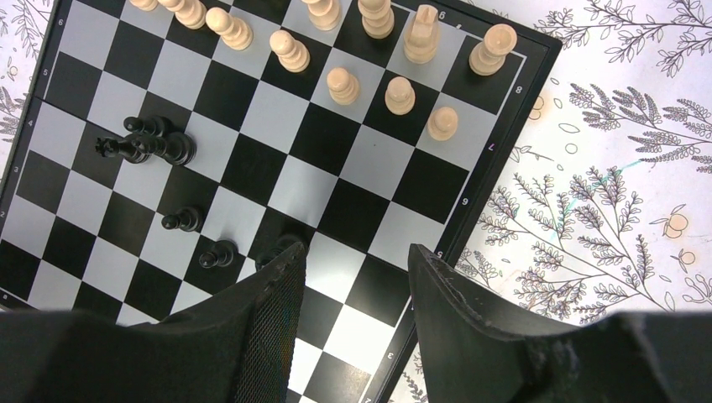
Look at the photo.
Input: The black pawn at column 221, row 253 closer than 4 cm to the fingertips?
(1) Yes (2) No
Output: 2
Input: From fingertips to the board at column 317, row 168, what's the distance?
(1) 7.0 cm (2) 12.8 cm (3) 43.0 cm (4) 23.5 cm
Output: 1
